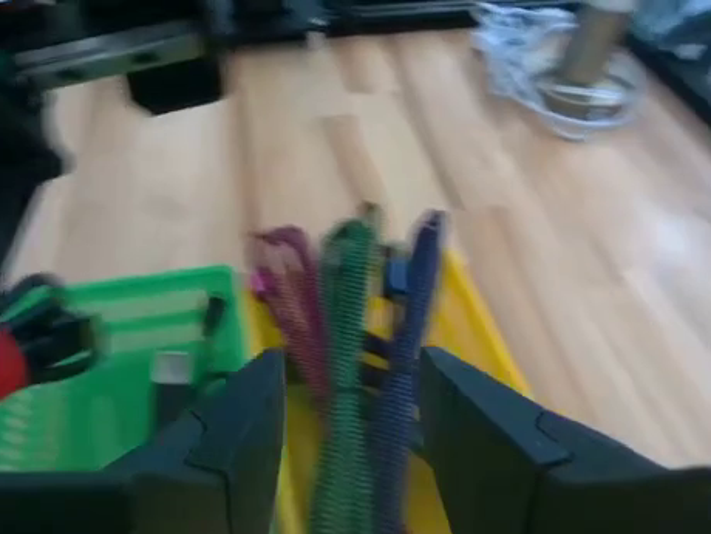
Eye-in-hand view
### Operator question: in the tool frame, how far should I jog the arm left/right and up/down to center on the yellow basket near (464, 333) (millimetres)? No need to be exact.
Right 67 millimetres / down 56 millimetres

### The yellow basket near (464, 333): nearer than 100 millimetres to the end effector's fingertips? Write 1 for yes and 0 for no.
0

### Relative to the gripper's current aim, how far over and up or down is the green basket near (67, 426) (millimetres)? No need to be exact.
Left 137 millimetres / down 106 millimetres

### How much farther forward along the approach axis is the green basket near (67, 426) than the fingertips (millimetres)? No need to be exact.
~121 millimetres

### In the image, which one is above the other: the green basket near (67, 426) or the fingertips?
The fingertips

